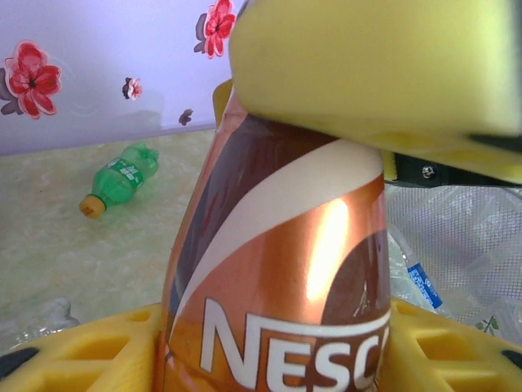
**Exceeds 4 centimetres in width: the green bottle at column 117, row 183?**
Yes

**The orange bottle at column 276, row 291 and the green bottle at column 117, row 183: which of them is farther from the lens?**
Farther: the green bottle

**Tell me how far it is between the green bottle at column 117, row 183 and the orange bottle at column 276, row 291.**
Looks like 46.4 centimetres.

